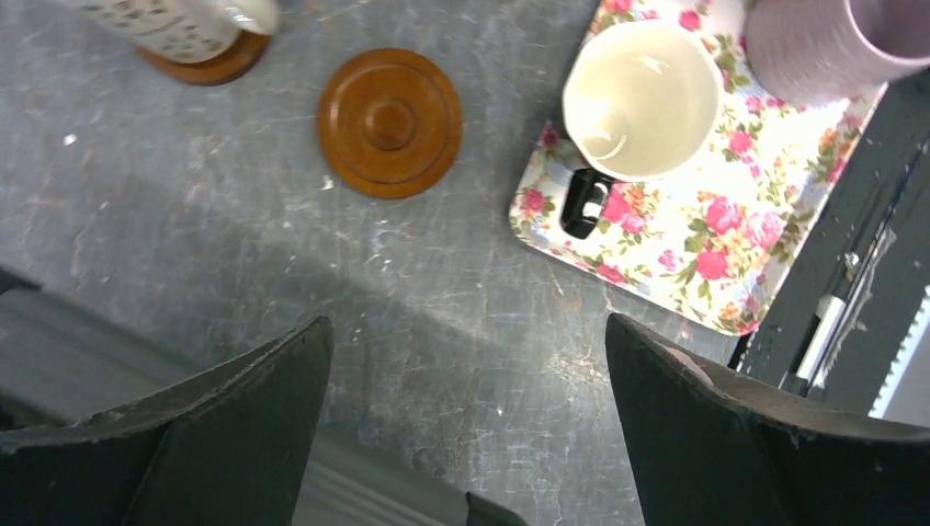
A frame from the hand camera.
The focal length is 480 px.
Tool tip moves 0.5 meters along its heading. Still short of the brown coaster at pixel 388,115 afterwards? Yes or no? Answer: No.
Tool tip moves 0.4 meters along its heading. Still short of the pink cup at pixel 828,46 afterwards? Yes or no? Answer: No.
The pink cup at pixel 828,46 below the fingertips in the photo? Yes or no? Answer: No.
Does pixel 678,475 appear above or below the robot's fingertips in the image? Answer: Below.
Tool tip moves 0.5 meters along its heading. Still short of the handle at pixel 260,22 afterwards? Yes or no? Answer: No.
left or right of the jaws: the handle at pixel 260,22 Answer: Left.
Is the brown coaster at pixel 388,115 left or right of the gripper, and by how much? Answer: Left 5.9 centimeters.
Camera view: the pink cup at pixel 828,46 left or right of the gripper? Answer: Right.
